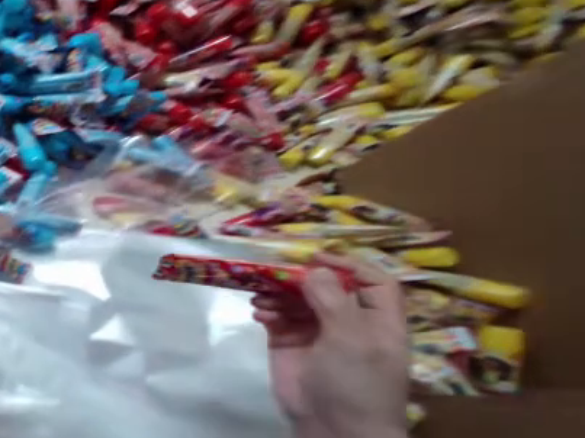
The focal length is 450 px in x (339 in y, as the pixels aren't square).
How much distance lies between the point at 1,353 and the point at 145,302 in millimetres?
157

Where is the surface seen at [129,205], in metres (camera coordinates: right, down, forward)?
(-0.150, -0.019, 0.614)

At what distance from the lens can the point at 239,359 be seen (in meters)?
0.511

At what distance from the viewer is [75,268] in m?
0.483

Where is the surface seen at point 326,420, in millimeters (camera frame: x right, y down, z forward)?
(20, 151, 346)

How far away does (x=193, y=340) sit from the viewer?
0.493 metres

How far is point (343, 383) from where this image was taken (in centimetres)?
34.0

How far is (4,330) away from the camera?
0.403m

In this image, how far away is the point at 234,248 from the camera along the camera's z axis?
0.594 meters

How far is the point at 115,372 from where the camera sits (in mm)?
438

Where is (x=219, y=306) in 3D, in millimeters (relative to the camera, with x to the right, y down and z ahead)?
(-47, 114, 525)

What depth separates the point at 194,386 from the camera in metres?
0.473

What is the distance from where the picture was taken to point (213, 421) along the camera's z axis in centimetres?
46.9
